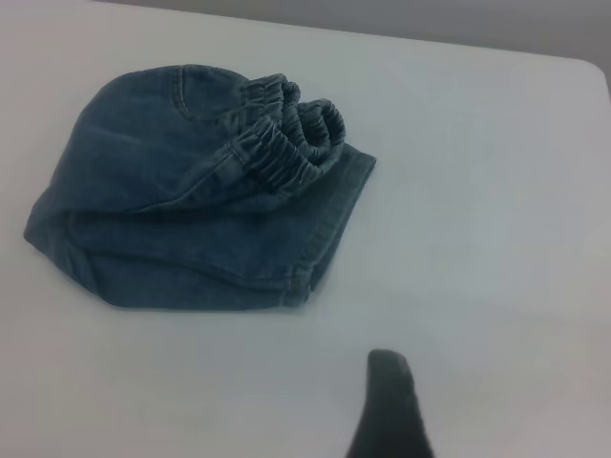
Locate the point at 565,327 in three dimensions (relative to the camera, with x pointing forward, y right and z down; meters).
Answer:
(0.499, 0.225, 0.079)

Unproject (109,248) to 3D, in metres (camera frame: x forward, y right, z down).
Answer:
(0.505, -0.166, 0.011)

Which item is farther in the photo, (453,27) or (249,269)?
(453,27)

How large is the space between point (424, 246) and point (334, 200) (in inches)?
3.76

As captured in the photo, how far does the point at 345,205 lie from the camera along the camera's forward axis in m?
0.560

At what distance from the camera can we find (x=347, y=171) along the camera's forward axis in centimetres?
58.7

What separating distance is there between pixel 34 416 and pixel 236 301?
0.170 metres

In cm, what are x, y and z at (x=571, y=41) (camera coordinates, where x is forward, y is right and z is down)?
(76.7, 35.4, -25.5)

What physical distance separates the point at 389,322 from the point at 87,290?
258mm

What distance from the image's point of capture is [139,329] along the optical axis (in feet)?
1.550

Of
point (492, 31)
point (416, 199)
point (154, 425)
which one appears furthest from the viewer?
point (492, 31)

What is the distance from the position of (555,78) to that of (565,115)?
0.208ft

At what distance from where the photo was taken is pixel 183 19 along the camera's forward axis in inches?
29.77

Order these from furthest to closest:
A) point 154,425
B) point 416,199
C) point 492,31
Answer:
point 492,31 → point 416,199 → point 154,425

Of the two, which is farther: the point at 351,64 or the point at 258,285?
the point at 351,64

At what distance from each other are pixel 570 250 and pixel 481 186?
104 millimetres

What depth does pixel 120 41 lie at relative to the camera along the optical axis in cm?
72.3

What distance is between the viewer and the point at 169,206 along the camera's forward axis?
51.4 cm

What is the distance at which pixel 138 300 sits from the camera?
488 mm

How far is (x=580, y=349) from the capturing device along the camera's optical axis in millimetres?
487

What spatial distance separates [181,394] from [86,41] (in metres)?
0.488

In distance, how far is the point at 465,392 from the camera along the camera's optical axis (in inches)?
18.15

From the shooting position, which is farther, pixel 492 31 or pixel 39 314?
pixel 492 31
